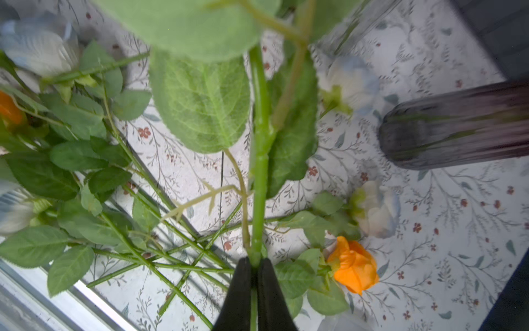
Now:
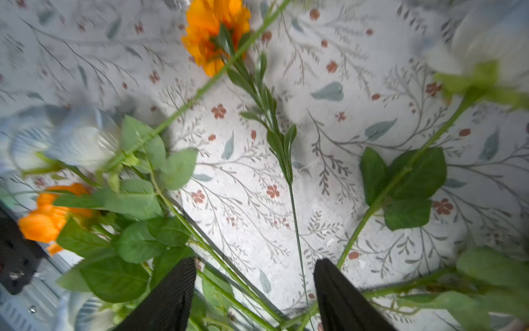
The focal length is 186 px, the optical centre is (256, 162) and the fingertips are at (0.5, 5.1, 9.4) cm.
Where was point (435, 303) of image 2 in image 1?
[296, 223]
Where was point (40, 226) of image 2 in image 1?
out of view
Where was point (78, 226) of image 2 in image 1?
[5, 129]
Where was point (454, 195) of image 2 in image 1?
[319, 165]
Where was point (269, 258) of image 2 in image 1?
[197, 190]
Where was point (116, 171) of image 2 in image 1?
[68, 85]
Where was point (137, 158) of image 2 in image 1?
[94, 80]
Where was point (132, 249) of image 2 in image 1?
[68, 159]
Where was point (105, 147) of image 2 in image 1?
[64, 58]
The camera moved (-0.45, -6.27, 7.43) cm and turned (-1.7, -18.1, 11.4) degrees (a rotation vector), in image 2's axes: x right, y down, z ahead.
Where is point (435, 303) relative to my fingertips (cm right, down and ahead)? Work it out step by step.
Same point in image 1: (296, 223)
Lens distortion: small
Corrected for the turn = (296, 223) rotated by (1.7, 18.1, -11.4) degrees = (376, 208)
Disparity in y = 208 - 303 = -95 px
Pixels from centre = 208 - 162 = 46 px
Depth = (focal length * move down - pixels from centre * move ahead) / disparity = (186 * (-6.27) - 46 * 7.43) / (-95) = (-1166.22 - 341.78) / (-95) = -1508 / (-95) = 15.9 cm
Right of the camera ≈ 15.4 cm
Down from the camera ≈ 11.3 cm
Offset = (right, down, depth) - fingertips = (15.4, 11.3, 15.9) - (0.5, 5.1, 9.4) = (14.9, 6.2, 6.5) cm
Between the fingers? no
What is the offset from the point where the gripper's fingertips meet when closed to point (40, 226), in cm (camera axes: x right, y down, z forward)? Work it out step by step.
Same point in image 1: out of view, so can't triangulate
Depth ≈ 19.9 cm
Right of the camera ≈ -23.2 cm
Down from the camera ≈ 6.4 cm
Offset = (right, down, depth) - fingertips = (-23.2, 6.4, 19.9) - (0.5, 5.1, 9.4) = (-23.7, 1.3, 10.5) cm
Between the fingers? no
